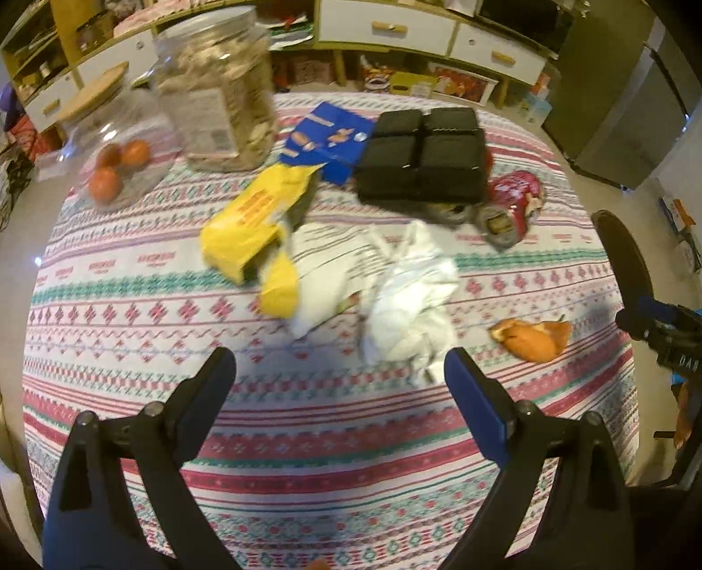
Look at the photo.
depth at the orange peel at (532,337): 0.178 m
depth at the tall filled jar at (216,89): 0.144 m
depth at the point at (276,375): 0.167 m
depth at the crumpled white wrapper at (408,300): 0.151 m
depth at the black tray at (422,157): 0.190 m
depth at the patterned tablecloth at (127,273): 0.179 m
